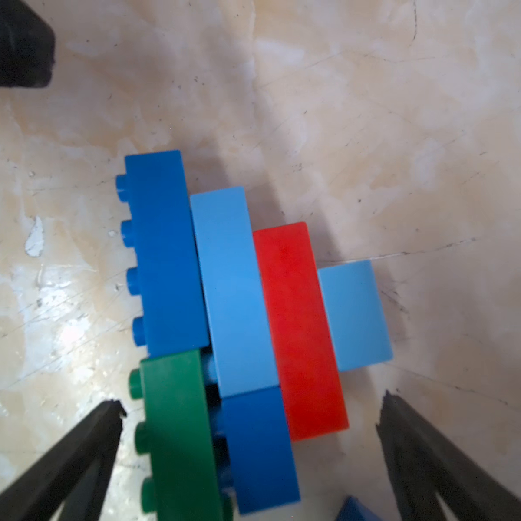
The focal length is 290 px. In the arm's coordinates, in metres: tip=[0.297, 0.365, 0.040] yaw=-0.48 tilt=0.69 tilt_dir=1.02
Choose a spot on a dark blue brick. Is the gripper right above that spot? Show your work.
Dark blue brick: pixel (161, 252)
Where the gripper would land: (248, 422)
Gap right in the image ≈ -0.031 m
Gap up in the image ≈ 0.050 m
Image right, in the arm's axes = (cos(yaw), sin(yaw)) = (cos(-0.48), sin(-0.48)) = (0.887, -0.462)
Image up, in the arm's axes = (-sin(yaw), cos(yaw)) = (0.462, 0.887)
Move = gap right × image right + gap up × image up = -0.031 × (0.887, -0.462) + 0.050 × (0.462, 0.887) = (-0.004, 0.059) m
Goal = tip + move = (0.297, 0.365) + (-0.004, 0.059) = (0.293, 0.424) m
Distance to move = √((-0.004)² + 0.059²) = 0.059 m
Lined up (within 0.02 m)? 0.059 ≥ 0.02, so no
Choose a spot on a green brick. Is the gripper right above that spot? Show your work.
Green brick: pixel (179, 429)
Where the gripper would land: (248, 422)
Gap right in the image ≈ -0.022 m
Gap up in the image ≈ -0.001 m
Image right, in the arm's axes = (cos(yaw), sin(yaw)) = (cos(-0.48), sin(-0.48)) = (0.887, -0.462)
Image up, in the arm's axes = (-sin(yaw), cos(yaw)) = (0.462, 0.887)
Move = gap right × image right + gap up × image up = -0.022 × (0.887, -0.462) + (-0.001) × (0.462, 0.887) = (-0.020, 0.009) m
Goal = tip + move = (0.297, 0.365) + (-0.020, 0.009) = (0.277, 0.374) m
Distance to move = √((-0.020)² + 0.009²) = 0.022 m
Lined up (within 0.02 m)? 0.022 ≥ 0.02, so no
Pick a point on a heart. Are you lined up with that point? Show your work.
Heart: pixel (234, 293)
Where the gripper would land: (248, 422)
Gap right in the image ≈ -0.005 m
Gap up in the image ≈ 0.038 m
Image right, in the arm's axes = (cos(yaw), sin(yaw)) = (cos(-0.48), sin(-0.48)) = (0.887, -0.462)
Image up, in the arm's axes = (-sin(yaw), cos(yaw)) = (0.462, 0.887)
Move = gap right × image right + gap up × image up = -0.005 × (0.887, -0.462) + 0.038 × (0.462, 0.887) = (0.013, 0.036) m
Goal = tip + move = (0.297, 0.365) + (0.013, 0.036) = (0.310, 0.401) m
Distance to move = √(0.013² + 0.036²) = 0.038 m
Lined up (within 0.02 m)? 0.038 ≥ 0.02, so no
